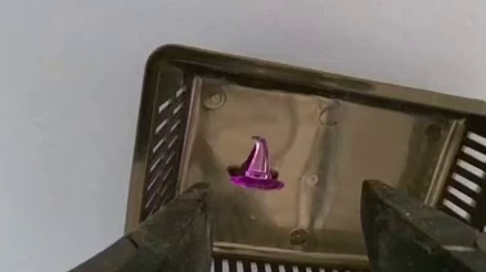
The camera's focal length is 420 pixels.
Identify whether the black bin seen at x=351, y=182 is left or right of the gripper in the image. Right.
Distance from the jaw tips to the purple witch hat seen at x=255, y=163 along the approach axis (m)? 0.071 metres.
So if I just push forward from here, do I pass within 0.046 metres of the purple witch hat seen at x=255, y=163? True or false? True.
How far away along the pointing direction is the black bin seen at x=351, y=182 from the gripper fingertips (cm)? 7.8 centimetres.
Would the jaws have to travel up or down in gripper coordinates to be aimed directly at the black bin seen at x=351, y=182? Down.
